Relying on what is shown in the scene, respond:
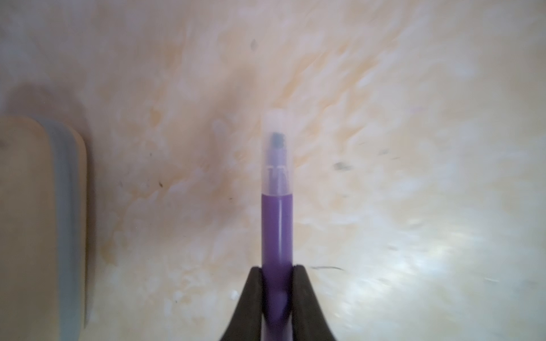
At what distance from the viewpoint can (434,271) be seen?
141mm

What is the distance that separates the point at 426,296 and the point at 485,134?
0.121 meters

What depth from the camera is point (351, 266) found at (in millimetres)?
146

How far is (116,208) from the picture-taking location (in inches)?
6.35

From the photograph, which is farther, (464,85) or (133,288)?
(133,288)

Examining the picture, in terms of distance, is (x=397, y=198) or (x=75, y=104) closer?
(x=397, y=198)

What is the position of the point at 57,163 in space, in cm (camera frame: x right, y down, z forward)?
(-14.7, -0.4, 13.4)

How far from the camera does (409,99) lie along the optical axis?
0.143 meters

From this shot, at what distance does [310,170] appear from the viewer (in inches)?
5.85

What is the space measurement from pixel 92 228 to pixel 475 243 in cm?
30.1

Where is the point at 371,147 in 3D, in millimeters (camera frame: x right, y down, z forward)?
(75, -16, 145)

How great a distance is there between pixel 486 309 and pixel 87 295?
0.313 metres

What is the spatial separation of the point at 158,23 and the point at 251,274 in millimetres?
192

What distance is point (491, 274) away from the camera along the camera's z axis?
138 millimetres

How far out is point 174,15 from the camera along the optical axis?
6.18 inches

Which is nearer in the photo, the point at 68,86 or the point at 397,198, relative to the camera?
the point at 397,198

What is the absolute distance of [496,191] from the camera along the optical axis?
138 mm

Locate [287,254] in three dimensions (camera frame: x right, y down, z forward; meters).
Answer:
(0.006, 0.033, 0.080)

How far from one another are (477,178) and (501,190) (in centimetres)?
1.9

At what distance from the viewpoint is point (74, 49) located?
0.164 meters
